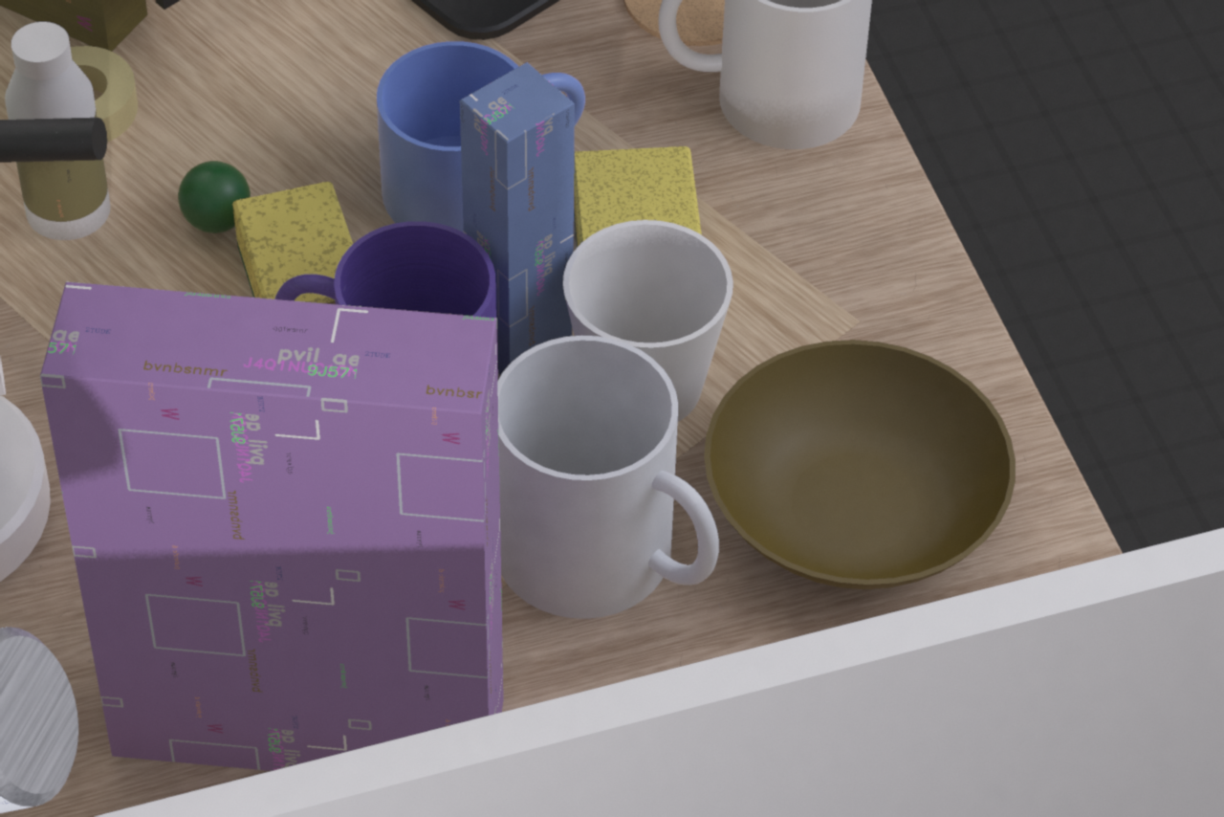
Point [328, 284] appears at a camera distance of 5.4 feet.
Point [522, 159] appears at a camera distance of 5.2 feet.
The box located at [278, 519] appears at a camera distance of 4.6 feet.
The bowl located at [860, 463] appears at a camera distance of 5.5 feet.
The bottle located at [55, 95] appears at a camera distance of 5.6 feet.
